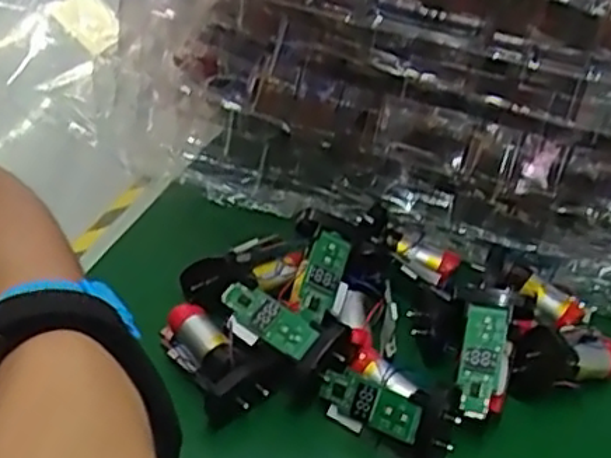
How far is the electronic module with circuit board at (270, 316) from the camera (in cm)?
31.1
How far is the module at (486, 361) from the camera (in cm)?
30.4
